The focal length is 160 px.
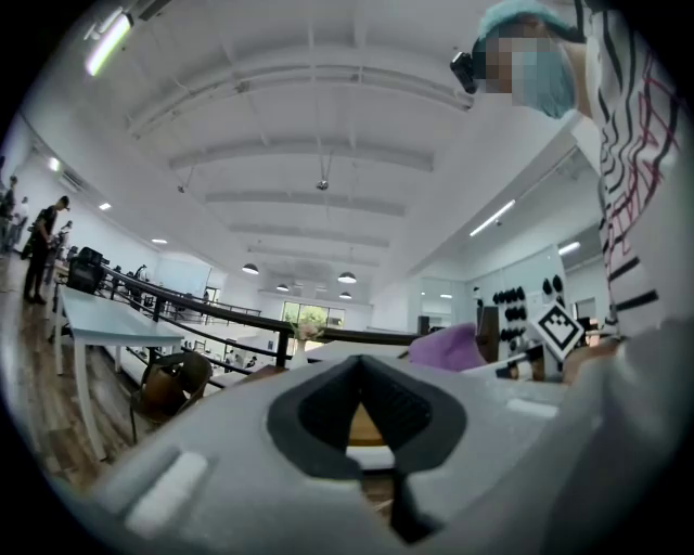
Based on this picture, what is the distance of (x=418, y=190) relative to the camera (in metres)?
3.341

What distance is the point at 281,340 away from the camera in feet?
3.898

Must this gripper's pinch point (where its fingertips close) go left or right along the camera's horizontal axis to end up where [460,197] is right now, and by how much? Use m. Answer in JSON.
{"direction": "right", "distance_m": 1.505}

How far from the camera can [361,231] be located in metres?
4.967

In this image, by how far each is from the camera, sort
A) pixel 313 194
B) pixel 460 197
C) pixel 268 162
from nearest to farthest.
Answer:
1. pixel 460 197
2. pixel 268 162
3. pixel 313 194

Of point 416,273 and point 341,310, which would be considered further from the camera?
point 341,310

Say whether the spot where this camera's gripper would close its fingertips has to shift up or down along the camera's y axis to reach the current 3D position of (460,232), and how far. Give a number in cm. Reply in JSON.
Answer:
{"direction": "up", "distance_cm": 68.2}

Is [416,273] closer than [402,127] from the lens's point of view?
No

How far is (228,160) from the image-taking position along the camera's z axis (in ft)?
8.881

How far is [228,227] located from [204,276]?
77.14 inches

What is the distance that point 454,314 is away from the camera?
4.059 m

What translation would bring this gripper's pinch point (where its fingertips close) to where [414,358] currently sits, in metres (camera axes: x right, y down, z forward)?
(0.080, 0.063, 0.102)

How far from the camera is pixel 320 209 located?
424.5cm

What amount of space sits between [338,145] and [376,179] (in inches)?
42.41

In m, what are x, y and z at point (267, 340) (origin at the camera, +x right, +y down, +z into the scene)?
(-3.703, 2.794, 6.373)

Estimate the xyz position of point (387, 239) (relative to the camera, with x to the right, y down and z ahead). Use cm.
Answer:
(113.0, -122.2, 517.5)

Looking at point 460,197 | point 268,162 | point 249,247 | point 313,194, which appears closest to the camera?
point 460,197

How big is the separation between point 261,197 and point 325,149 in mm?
2312

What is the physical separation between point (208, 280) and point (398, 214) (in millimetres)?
6653

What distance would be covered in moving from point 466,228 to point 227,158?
4.693 m

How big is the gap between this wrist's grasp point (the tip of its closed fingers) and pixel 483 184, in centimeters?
234.9

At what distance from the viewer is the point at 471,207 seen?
5.647 feet

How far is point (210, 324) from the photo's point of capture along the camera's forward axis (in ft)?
13.398

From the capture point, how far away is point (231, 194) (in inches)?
147.61

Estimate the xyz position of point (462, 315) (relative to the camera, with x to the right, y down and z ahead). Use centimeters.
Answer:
(306.6, 110.5, 403.2)

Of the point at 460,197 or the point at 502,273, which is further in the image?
the point at 502,273

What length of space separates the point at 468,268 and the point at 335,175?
420.2 centimetres
